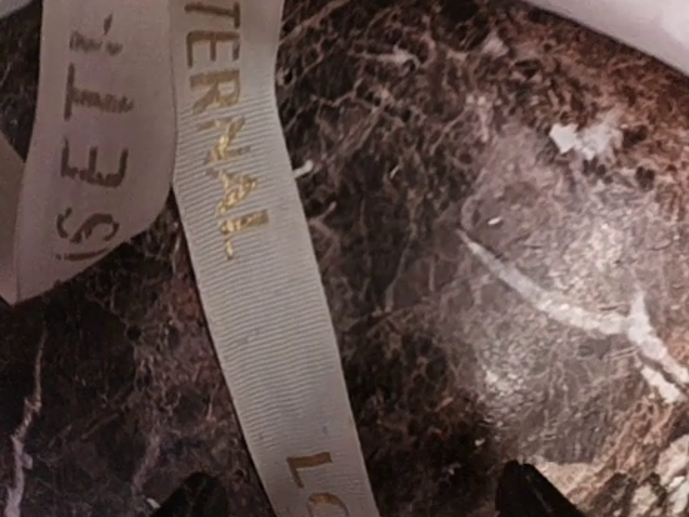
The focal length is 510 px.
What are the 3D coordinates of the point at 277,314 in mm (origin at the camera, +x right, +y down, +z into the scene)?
(-13, 11, 101)

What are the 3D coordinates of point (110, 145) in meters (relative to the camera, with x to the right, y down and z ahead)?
(-0.033, -0.015, 0.065)

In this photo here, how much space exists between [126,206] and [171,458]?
63 mm

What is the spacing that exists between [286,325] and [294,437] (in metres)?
0.025

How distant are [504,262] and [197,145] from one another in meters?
0.067

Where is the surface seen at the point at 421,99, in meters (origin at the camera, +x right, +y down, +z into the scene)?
(0.016, -0.032, 0.099)

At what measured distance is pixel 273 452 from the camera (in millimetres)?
103

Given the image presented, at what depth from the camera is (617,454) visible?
0.105 m

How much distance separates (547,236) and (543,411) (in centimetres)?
3.9

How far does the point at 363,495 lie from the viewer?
4.14 inches

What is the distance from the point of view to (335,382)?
10.2 centimetres

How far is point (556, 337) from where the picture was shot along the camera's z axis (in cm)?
10.3

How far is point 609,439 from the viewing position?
105 millimetres

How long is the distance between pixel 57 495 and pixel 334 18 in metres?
0.133

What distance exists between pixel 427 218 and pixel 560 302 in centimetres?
3.5

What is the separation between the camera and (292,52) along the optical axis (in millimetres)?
99

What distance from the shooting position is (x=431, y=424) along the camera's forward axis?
10.5 cm

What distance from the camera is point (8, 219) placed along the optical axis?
99 millimetres
